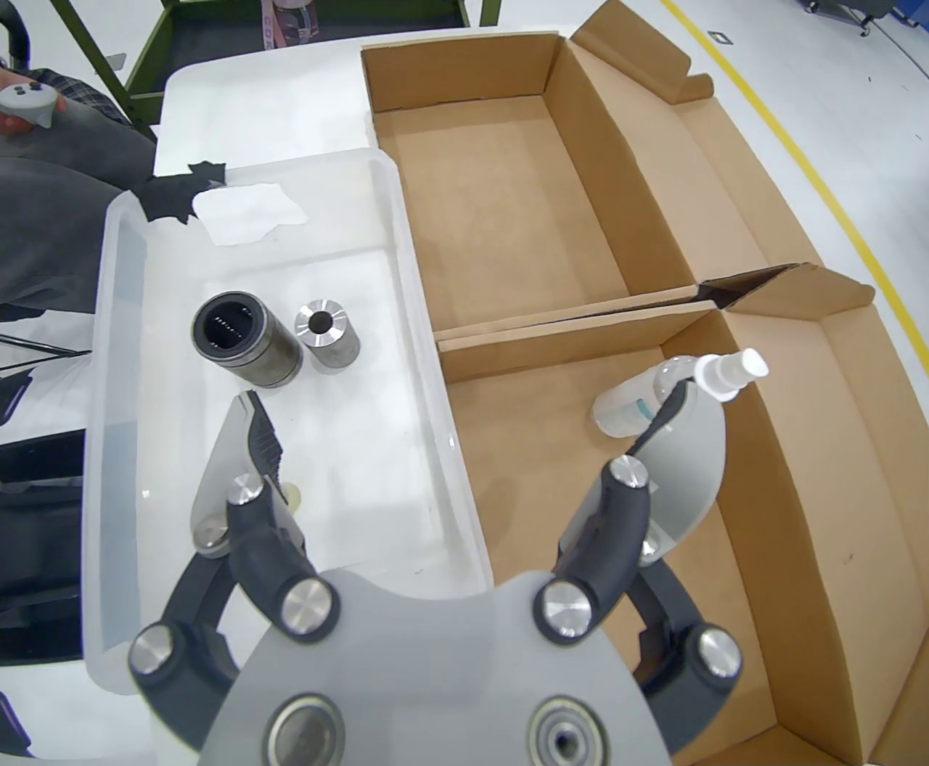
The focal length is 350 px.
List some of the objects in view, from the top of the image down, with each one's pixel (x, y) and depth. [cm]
green metal cart: [186, 33], 69.4 cm
brown cardboard box: [585, 213], 34.8 cm
white paper piece: [236, 215], 25.9 cm
silver metal cylinder: [324, 326], 26.2 cm
silver metal cylinder: [236, 331], 26.3 cm
white spray bottle: [628, 408], 23.2 cm
translucent plastic bin: [371, 452], 27.5 cm

